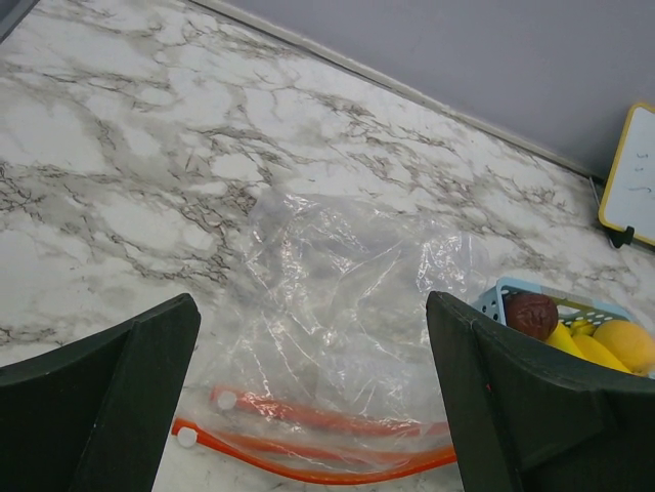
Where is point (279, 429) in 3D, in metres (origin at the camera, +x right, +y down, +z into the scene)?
(-0.045, 0.157, 0.351)

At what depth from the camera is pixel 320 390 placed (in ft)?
1.143

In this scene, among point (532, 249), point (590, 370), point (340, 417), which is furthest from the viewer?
point (532, 249)

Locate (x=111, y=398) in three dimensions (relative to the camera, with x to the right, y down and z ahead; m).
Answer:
(-0.049, 0.033, 0.088)

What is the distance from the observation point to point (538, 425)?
72 millimetres

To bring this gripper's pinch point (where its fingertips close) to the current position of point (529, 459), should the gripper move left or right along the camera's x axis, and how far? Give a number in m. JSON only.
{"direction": "right", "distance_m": 0.045}

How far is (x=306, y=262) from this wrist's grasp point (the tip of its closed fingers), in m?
0.290

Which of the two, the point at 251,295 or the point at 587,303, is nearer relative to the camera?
the point at 251,295

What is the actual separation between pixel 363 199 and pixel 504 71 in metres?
0.348

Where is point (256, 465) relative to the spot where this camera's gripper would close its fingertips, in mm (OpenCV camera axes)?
(-50, 144, 153)

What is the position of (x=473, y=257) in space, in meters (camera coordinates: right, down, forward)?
(0.190, 0.008, 0.536)

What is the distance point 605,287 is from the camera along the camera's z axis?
62.8 centimetres

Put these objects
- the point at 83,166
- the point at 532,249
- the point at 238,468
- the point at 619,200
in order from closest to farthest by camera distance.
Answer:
the point at 238,468 → the point at 83,166 → the point at 532,249 → the point at 619,200

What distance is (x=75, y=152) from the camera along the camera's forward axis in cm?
39.3

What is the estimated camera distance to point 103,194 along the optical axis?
15.19 inches

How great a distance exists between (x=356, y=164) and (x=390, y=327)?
0.732 feet

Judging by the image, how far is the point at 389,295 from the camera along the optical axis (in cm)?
46.1

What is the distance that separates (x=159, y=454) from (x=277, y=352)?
27.1 cm

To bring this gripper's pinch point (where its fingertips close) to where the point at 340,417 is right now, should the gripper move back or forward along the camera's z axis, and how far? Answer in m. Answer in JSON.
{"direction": "forward", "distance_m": 0.205}

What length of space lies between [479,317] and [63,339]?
33.3 centimetres

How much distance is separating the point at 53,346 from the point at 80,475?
293 mm

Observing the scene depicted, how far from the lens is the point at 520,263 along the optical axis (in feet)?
1.882

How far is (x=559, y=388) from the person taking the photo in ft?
0.216

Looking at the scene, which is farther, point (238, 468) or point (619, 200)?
point (619, 200)

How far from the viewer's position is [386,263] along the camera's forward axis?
1.575ft

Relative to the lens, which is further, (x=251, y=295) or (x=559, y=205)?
(x=559, y=205)

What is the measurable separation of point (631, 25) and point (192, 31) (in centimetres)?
61.1
